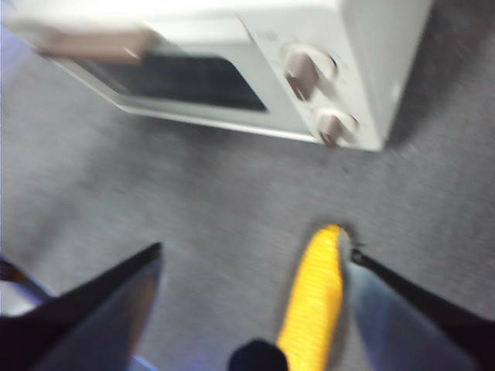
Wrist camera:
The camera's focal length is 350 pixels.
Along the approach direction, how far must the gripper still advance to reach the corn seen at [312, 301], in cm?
11.7 cm
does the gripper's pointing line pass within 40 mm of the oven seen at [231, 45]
No
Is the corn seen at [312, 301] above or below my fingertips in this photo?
Below
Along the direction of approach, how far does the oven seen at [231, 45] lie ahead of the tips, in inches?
5.6 in
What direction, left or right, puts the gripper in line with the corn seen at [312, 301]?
Right
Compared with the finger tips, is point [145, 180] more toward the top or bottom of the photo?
Top
